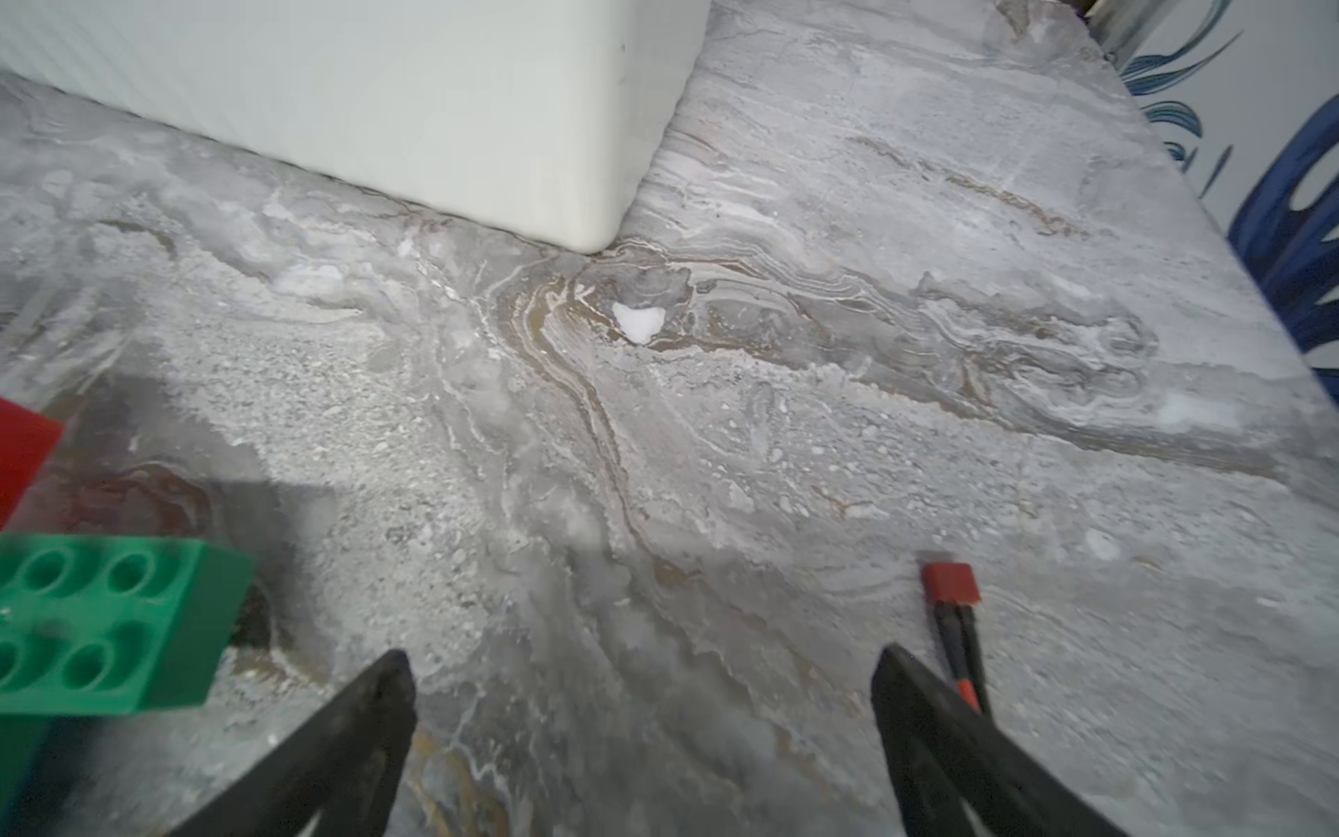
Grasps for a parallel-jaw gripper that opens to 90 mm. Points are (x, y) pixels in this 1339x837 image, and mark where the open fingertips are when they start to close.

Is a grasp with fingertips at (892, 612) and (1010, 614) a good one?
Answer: Yes

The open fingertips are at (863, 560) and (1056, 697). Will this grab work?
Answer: No

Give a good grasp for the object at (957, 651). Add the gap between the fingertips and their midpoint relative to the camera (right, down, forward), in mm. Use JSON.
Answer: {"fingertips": [[954, 750], [956, 525]], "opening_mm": 64, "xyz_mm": [97, 64, 148]}

